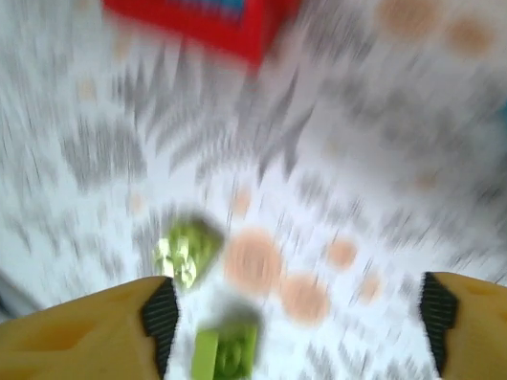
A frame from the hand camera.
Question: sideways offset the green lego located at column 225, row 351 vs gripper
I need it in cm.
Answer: 4.1 centimeters to the left.

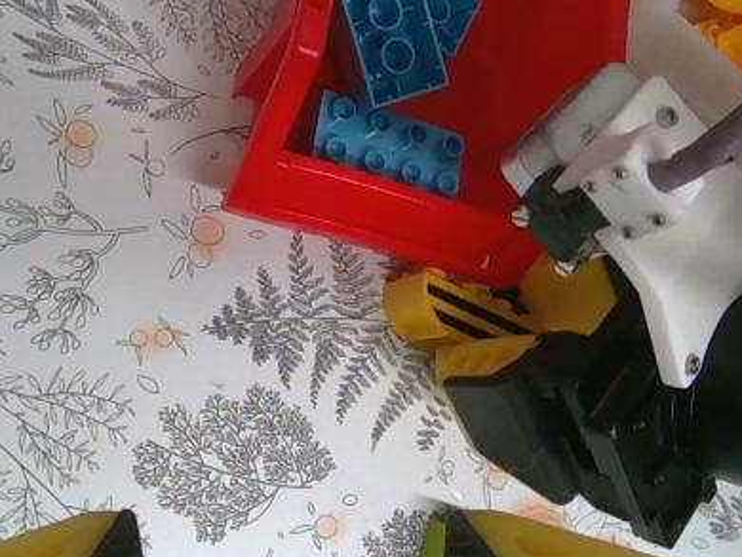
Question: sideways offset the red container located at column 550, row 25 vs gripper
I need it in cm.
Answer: 10.4 centimeters to the right.

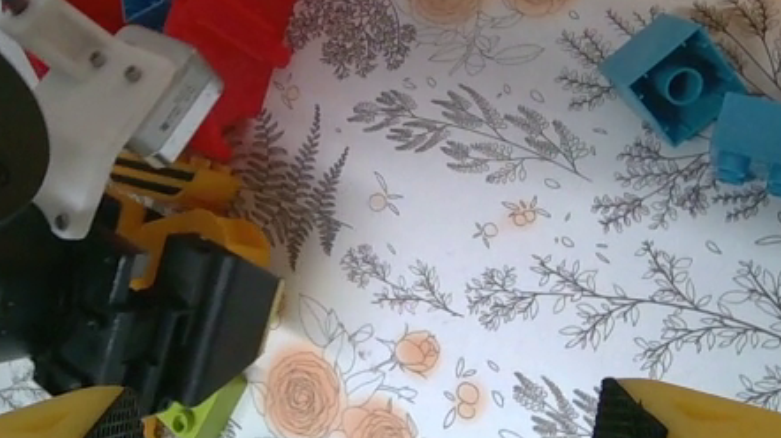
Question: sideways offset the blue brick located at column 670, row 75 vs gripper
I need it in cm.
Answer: 10.7 centimeters to the right.

